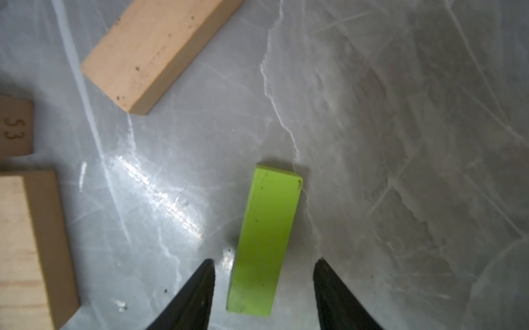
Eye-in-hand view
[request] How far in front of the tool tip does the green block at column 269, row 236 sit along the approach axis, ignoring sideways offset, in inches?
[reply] Approx. 0.3 inches.
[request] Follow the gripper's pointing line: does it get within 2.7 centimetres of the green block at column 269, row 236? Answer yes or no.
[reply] Yes.
